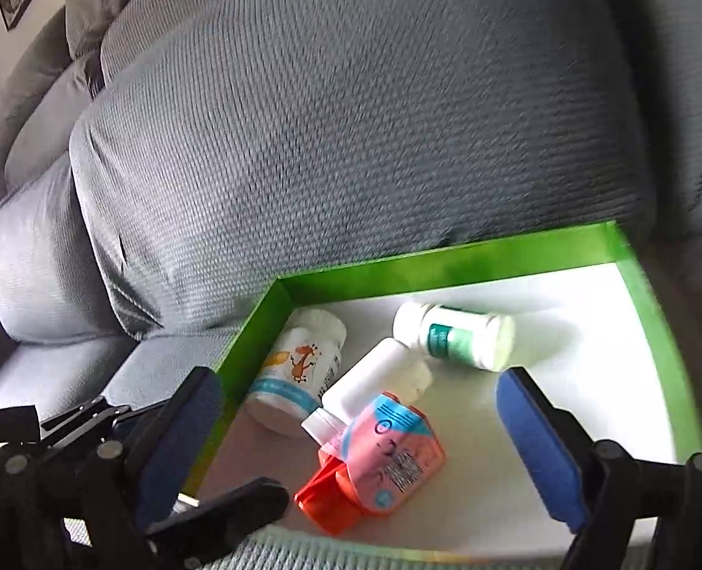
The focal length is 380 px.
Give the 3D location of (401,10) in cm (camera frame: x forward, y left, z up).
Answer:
(20.5, -3.3, 18.6)

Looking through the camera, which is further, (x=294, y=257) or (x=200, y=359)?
(x=200, y=359)

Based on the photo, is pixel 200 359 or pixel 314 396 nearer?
pixel 314 396

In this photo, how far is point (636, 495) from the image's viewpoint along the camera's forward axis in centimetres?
5.1

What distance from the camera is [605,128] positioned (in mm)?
208

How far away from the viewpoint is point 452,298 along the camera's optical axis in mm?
275

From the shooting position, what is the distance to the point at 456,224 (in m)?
0.260

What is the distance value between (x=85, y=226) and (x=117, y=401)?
28.0cm

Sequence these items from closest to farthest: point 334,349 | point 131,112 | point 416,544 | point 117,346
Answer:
point 416,544, point 334,349, point 131,112, point 117,346

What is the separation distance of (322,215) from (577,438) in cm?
24.5

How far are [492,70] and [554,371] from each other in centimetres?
20.3

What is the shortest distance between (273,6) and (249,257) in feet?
0.727

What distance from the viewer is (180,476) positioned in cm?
8.3

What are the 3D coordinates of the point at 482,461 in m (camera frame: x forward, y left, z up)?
(0.195, -0.076, -0.105)

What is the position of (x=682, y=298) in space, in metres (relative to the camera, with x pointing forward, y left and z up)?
(0.219, -0.270, -0.015)

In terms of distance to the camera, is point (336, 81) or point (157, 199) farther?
point (157, 199)

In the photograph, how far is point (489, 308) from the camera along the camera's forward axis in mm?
258

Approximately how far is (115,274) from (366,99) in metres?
0.423

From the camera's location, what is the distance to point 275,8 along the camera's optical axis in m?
0.240

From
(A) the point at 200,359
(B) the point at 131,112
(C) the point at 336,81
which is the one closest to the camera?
(C) the point at 336,81

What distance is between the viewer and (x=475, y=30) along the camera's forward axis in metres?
0.197

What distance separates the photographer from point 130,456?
0.230 feet

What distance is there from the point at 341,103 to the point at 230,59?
0.117 meters
